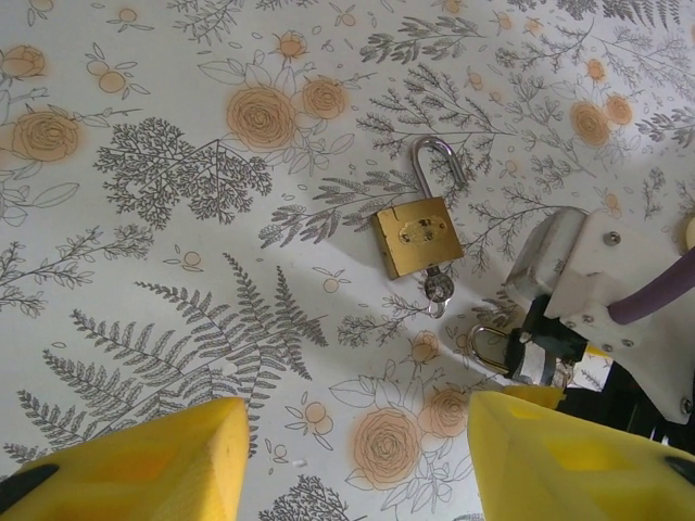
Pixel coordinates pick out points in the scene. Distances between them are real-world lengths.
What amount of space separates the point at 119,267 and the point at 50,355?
47mm

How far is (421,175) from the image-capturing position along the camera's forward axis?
26.4 cm

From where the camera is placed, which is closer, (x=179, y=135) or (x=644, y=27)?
(x=179, y=135)

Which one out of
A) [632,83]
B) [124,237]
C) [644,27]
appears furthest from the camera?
[644,27]

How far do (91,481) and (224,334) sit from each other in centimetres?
15.0

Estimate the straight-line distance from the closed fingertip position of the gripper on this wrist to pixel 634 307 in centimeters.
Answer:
10.3

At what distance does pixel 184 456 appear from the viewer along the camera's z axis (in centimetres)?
6.7

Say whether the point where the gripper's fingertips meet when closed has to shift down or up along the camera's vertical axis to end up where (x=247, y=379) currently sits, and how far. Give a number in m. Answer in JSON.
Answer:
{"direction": "down", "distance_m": 0.024}

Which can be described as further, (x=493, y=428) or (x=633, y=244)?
(x=633, y=244)

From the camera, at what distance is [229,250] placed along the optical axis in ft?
0.720

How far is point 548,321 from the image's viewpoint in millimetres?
162

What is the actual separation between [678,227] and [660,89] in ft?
0.434

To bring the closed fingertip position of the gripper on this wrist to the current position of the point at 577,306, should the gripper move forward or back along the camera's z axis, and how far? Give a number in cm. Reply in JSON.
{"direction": "forward", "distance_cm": 5.5}

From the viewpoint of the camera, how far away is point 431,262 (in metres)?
0.239

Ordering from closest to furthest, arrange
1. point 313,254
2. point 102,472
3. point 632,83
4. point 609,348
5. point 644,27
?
point 102,472 < point 609,348 < point 313,254 < point 632,83 < point 644,27

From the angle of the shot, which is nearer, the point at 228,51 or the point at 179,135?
the point at 179,135

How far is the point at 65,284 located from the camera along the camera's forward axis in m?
0.191

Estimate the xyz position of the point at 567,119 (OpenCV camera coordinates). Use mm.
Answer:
(169, -110, 328)

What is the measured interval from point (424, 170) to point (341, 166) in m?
0.056

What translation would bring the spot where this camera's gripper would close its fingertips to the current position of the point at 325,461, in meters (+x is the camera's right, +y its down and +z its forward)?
(-0.015, 0.067, 0.118)

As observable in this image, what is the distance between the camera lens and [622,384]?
175 millimetres

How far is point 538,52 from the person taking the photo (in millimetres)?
334

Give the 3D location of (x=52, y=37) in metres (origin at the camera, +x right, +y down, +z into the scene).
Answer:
(-0.152, -0.114, 0.213)

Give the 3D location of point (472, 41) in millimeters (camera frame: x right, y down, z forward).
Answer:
(90, -163, 312)

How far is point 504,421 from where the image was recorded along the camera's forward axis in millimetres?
75

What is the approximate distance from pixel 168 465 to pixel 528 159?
30.5 centimetres

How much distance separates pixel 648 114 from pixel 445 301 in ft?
0.906
